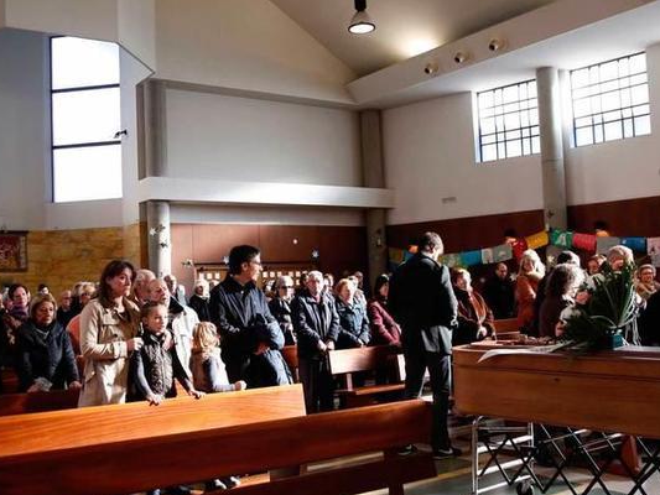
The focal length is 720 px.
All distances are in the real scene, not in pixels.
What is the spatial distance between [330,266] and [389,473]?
1140 cm

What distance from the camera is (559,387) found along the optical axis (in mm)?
3446

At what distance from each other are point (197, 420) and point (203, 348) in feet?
3.94

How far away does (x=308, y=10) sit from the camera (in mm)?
13788

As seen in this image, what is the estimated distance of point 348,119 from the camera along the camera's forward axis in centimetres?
1545

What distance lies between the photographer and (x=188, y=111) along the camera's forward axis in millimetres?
13213

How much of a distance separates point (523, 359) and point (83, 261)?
12.1 metres

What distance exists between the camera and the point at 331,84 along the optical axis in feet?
48.1

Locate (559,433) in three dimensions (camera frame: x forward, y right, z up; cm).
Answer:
(547, 170, -139)

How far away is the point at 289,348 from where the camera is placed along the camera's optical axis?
6754 millimetres

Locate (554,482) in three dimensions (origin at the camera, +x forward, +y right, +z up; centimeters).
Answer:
(458, 139, -147)

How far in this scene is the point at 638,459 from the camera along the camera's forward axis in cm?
499

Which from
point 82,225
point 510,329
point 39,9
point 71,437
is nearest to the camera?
point 71,437

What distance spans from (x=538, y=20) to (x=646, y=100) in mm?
2243

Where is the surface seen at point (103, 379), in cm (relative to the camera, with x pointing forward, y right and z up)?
(398, -129, -75)

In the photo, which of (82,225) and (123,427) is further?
(82,225)

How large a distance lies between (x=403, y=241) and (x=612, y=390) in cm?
1189

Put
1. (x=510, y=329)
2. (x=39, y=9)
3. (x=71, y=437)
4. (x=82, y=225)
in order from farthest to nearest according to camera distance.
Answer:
(x=82, y=225) > (x=39, y=9) > (x=510, y=329) > (x=71, y=437)

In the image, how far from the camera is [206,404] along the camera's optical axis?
13.2 ft

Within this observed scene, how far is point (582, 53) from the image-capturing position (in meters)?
11.9

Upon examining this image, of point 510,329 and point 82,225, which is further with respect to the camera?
point 82,225

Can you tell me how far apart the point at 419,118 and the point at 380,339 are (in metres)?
8.37

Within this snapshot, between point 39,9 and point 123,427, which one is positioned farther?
point 39,9
